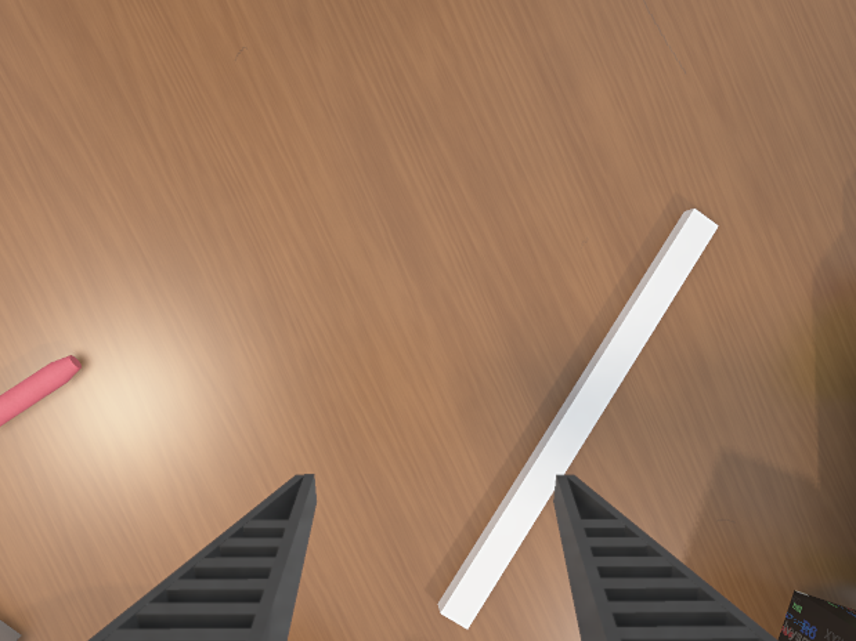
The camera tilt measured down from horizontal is 83 degrees.
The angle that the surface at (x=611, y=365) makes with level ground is 0 degrees.
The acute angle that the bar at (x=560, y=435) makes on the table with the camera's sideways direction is 57 degrees.
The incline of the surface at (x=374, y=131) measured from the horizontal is 0 degrees.
